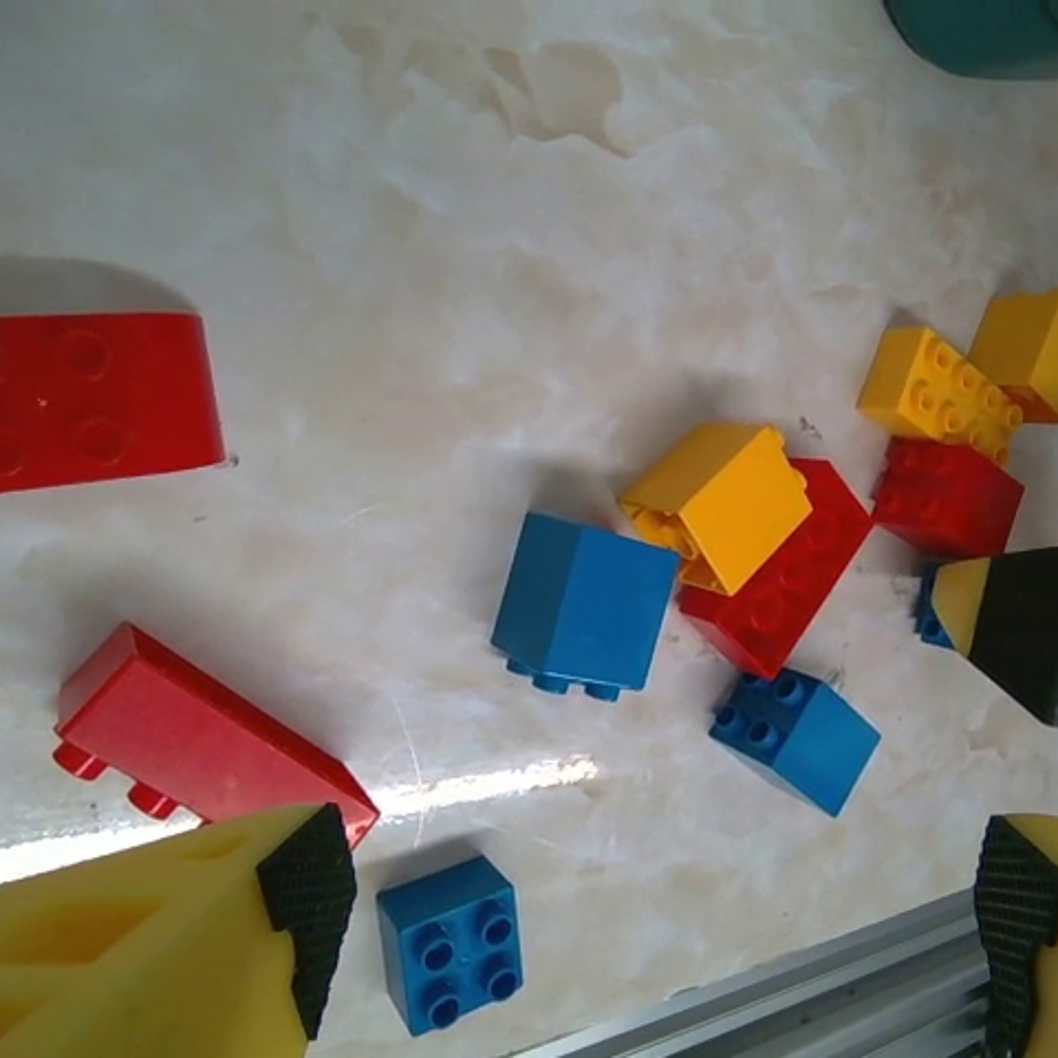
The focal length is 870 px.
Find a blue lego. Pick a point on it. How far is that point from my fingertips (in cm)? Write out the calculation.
Where the fingertips would meet: pixel (665, 852), depth: about 9.4 cm
Blue lego: pixel (452, 944), depth: about 22.0 cm
Forward = object depth - fingertip depth = 22.0 - 9.4 = 12.6 cm
Right of the fingertips: about -5.3 cm
Down from the fingertips: about 7.0 cm
Straight-line distance = sqrt(forward^2 + right^2 + down^2) = sqrt(12.6^2 + (-5.3)^2 + 7.0^2) = 15.4 cm
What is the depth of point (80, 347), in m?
0.16
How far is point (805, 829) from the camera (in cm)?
32.0
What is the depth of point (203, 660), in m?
0.20
